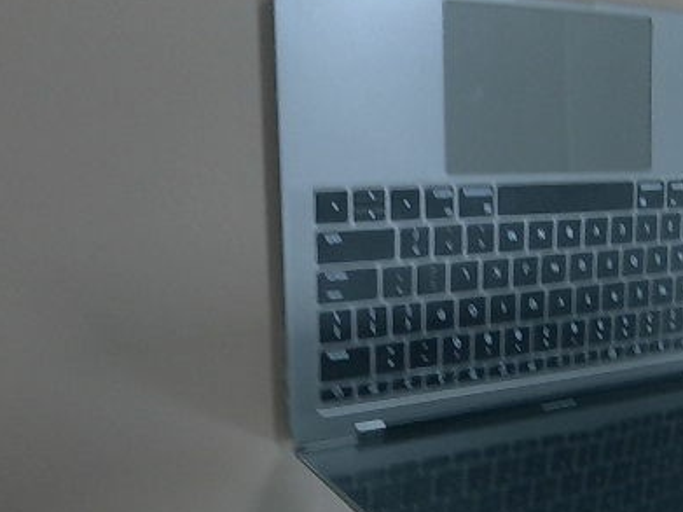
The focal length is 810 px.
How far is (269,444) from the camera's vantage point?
374 millimetres

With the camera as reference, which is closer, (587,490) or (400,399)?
(587,490)

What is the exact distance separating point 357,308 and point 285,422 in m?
0.063

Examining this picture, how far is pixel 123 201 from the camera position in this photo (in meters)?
0.341

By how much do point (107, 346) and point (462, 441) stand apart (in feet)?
0.557

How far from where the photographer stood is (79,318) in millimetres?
335

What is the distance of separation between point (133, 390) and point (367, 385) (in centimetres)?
10.9

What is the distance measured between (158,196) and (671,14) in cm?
30.6

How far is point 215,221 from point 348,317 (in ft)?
0.249

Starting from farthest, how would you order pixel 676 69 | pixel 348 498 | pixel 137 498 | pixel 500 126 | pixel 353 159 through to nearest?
pixel 676 69, pixel 500 126, pixel 353 159, pixel 137 498, pixel 348 498

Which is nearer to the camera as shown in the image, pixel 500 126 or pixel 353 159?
pixel 353 159

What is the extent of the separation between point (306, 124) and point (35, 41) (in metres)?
0.114

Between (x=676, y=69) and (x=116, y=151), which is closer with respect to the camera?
(x=116, y=151)

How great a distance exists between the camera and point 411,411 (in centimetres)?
39.7

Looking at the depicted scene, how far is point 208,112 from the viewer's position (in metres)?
0.355

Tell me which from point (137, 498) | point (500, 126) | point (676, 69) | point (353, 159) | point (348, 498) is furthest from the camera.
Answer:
point (676, 69)

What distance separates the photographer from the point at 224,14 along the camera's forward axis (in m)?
0.356

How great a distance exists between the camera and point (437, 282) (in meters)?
0.400

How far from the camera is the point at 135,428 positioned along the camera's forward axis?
0.347 m

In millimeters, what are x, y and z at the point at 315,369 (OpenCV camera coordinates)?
(-12, 53, 374)

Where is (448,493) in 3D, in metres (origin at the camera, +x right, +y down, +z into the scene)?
(0.044, 0.097, 0.326)

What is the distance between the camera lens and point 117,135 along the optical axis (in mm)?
339

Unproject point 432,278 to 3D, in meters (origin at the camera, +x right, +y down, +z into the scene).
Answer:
(0.045, 0.011, 0.398)
